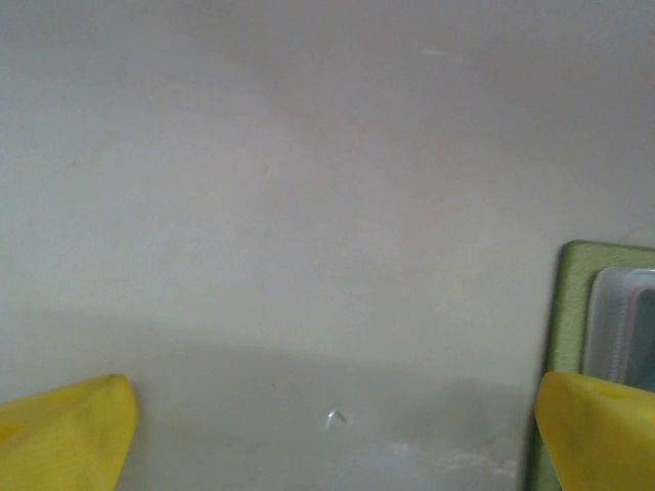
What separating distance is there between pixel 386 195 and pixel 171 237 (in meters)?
0.05

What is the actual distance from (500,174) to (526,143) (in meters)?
0.01

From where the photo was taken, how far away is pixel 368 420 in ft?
0.34

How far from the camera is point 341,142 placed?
0.326ft

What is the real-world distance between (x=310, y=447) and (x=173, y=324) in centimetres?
4.7

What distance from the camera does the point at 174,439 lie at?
100 millimetres

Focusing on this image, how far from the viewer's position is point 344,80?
99 mm

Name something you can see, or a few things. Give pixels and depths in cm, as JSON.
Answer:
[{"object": "card holder", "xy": [564, 307], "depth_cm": 10.6}]

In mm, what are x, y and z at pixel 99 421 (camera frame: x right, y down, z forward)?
(-47, 36, 81)

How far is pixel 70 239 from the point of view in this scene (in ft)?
0.31

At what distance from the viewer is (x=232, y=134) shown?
0.10 m

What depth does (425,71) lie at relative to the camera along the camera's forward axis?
0.328 feet

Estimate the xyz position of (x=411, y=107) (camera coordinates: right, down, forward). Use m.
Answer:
(0.021, -0.034, 0.100)

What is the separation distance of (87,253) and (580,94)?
13.1 centimetres

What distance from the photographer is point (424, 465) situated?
106 mm
